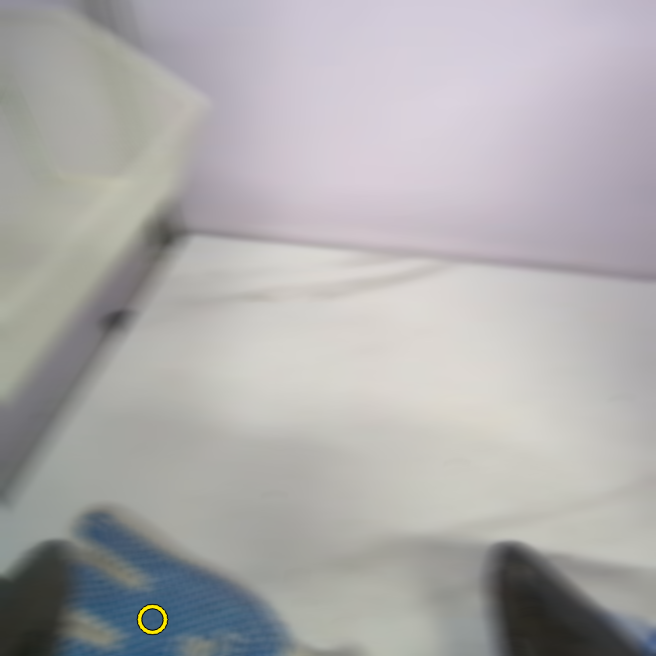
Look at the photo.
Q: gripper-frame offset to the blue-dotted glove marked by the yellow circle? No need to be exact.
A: left by 7 centimeters, then down by 15 centimeters, then forward by 8 centimeters
